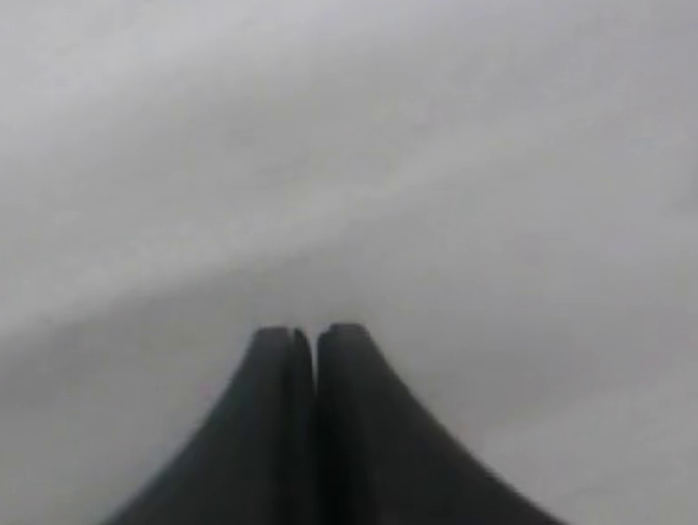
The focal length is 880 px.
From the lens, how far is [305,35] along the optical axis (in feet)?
0.748

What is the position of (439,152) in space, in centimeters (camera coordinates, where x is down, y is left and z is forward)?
(-3.0, -2.4, 24.0)

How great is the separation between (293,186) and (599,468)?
12.1 centimetres

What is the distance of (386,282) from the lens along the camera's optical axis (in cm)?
24.7

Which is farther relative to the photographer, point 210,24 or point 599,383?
point 599,383

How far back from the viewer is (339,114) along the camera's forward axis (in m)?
0.234

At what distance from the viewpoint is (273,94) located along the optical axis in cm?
23.1

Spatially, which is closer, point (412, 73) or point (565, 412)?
point (412, 73)

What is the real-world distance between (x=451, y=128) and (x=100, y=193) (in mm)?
96

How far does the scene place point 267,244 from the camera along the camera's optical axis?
24.0 centimetres

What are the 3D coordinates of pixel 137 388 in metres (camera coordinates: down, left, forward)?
(0.035, 0.058, 0.245)

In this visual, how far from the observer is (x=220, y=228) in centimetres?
23.8

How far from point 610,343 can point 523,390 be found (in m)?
0.028

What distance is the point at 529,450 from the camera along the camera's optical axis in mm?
263

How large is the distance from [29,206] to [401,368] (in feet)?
0.362

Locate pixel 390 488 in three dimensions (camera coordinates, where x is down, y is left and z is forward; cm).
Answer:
(1.9, -0.3, 7.8)

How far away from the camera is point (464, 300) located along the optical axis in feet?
0.823

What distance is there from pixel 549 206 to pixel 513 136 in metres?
0.022

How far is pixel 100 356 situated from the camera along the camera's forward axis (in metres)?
0.241

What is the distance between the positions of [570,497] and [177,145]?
15.1cm

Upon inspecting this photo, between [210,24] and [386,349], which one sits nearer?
[210,24]
